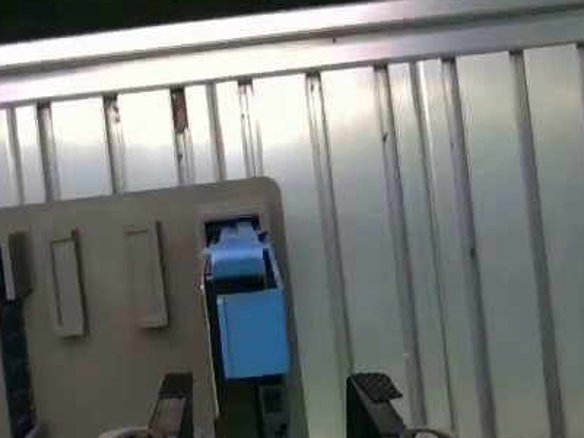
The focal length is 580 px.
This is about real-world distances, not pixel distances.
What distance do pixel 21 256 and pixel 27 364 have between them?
0.208 ft

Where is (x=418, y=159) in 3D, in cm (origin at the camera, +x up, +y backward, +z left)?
(3.5, -34.7, -7.3)

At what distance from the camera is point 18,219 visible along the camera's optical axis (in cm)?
32.1

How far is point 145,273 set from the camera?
321 millimetres

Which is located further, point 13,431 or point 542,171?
point 542,171

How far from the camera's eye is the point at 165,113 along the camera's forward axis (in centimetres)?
33.2

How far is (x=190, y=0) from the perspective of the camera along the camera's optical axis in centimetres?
114.6

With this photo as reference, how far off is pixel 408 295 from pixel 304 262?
0.211 ft

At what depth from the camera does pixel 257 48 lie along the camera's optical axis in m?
0.336

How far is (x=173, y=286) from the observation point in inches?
12.94

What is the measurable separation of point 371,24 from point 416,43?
0.029 m

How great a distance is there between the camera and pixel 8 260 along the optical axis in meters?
0.300

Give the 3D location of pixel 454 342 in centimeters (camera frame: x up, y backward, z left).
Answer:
(-7.2, -35.6, -9.4)

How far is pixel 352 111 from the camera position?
0.341m

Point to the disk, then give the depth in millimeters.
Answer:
(247, 314), 183 millimeters

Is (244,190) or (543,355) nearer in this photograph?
(244,190)

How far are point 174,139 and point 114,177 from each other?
4.2 cm

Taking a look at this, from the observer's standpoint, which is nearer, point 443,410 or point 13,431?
point 13,431
